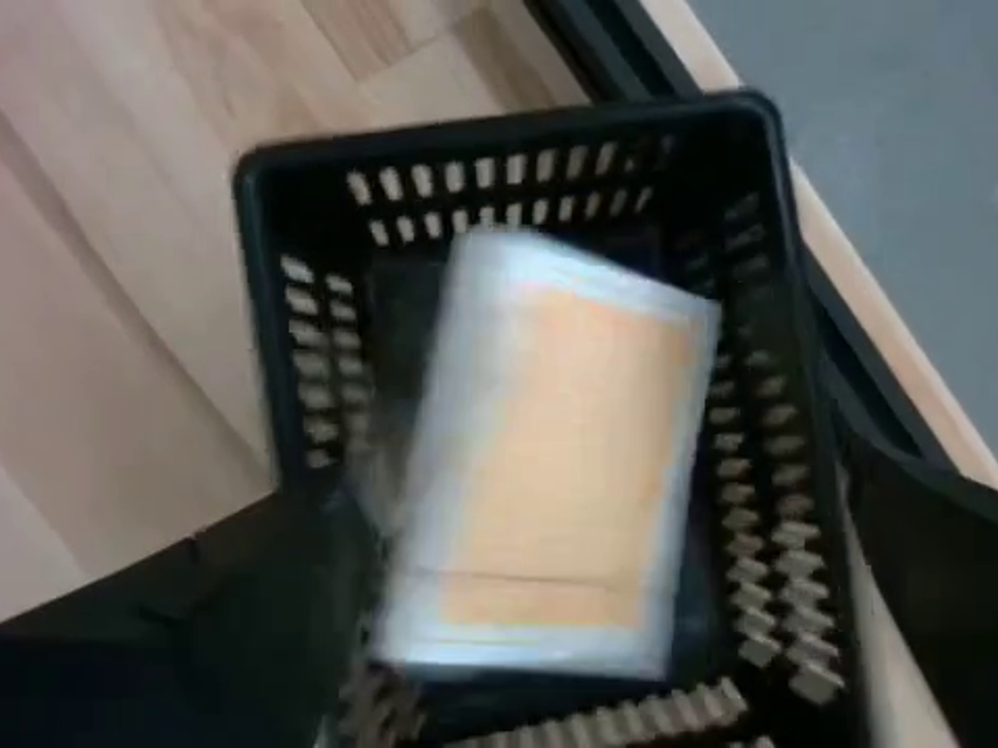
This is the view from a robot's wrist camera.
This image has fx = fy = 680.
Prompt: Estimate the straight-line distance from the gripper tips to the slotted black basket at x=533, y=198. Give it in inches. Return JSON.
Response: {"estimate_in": 3.1}

